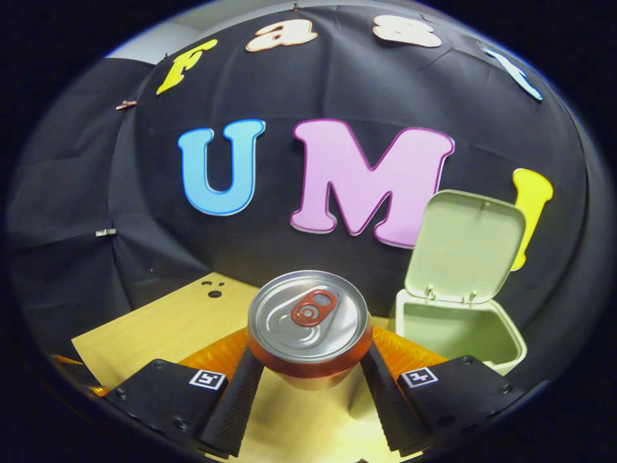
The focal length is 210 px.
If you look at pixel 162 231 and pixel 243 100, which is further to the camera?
pixel 162 231

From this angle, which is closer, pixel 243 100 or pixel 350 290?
pixel 350 290

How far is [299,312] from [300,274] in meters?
0.022

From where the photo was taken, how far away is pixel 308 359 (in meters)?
0.067

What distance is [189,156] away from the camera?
483mm

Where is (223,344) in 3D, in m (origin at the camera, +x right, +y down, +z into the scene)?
(-0.050, 0.075, 0.096)

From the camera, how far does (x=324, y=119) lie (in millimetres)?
393

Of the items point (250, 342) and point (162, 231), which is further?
point (162, 231)

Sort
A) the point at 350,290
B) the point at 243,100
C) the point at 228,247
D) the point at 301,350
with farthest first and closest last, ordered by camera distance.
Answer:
the point at 228,247
the point at 243,100
the point at 350,290
the point at 301,350

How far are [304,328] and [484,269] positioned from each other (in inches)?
12.61

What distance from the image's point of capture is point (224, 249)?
691mm

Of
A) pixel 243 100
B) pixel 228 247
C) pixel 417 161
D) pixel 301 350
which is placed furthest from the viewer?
pixel 228 247

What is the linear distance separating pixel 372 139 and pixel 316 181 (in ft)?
0.543

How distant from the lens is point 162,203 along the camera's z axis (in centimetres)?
60.0

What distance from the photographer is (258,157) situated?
0.481 meters

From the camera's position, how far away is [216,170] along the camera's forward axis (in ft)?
1.701

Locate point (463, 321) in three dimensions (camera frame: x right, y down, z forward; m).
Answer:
(0.288, 0.187, 0.267)

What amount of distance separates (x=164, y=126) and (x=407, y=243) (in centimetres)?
76.8

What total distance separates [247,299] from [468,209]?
73.1 cm

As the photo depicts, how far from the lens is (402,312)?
9.65 inches

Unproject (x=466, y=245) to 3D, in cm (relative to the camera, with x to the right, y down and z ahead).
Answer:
(23.3, 2.1, 23.9)

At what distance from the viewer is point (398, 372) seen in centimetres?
6.7

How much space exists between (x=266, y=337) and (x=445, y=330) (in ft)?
1.297
